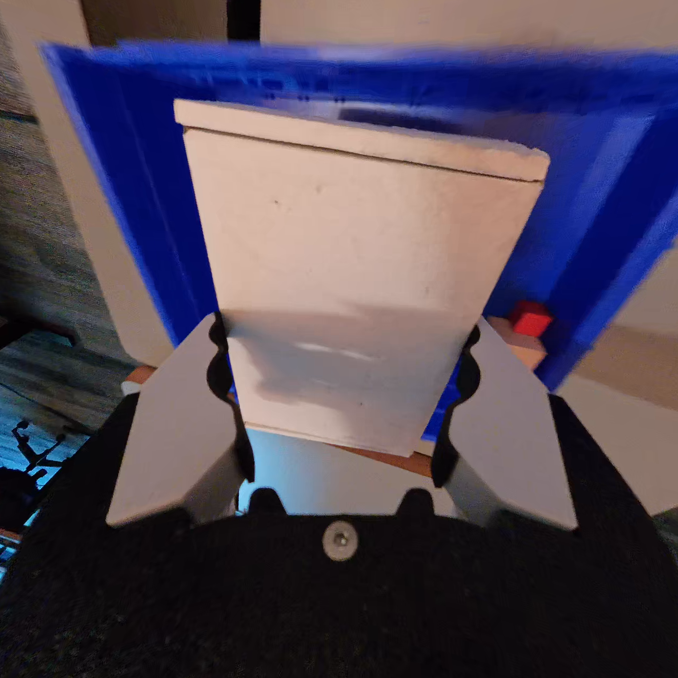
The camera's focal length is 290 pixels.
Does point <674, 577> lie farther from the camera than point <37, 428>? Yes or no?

No

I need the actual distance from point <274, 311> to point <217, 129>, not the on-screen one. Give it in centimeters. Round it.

About 6 cm

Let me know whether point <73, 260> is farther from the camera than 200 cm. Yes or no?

No

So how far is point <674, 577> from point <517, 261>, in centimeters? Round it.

About 22 cm

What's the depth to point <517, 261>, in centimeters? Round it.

About 22 cm

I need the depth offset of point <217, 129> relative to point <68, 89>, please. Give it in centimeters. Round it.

About -4 cm

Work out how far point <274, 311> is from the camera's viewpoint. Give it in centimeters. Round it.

About 12 cm

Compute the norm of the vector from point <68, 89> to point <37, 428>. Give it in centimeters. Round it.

About 374 cm

